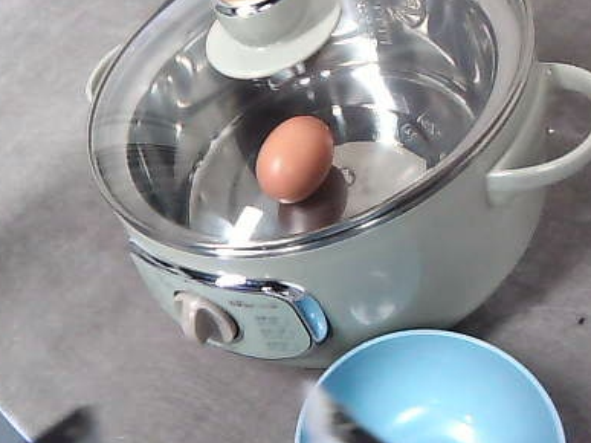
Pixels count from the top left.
The plate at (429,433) is positioned to the gripper's right.
The forward distance from the fingertips along the tool axis to the plate is 19.9 cm.
Pointing the TCP at the plate means moving it in the image down.
